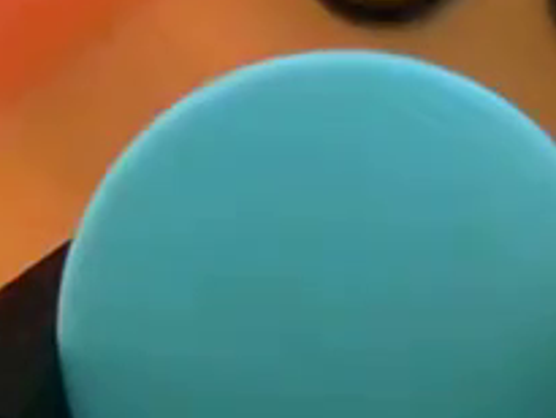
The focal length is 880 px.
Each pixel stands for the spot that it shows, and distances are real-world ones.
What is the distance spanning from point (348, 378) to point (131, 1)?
0.600 feet

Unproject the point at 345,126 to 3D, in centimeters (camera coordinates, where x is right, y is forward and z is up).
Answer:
(0.5, 7.0, 0.7)

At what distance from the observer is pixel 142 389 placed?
71mm

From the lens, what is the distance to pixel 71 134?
236 mm

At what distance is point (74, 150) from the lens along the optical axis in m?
0.235

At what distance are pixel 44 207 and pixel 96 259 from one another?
0.561 feet

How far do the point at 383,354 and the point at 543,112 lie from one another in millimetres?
166

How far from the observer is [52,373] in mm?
68

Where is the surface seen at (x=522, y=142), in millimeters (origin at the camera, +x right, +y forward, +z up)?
(19, 71, 5)

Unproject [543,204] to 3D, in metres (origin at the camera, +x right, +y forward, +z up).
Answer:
(0.021, 0.071, 0.001)

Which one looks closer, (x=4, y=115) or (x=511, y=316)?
(x=511, y=316)

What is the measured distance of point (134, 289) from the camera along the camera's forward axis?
0.070 m

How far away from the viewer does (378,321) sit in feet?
0.232

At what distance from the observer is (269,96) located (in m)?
0.070

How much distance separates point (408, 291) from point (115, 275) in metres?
0.023

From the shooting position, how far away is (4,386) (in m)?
0.063

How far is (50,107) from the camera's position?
23.7 cm
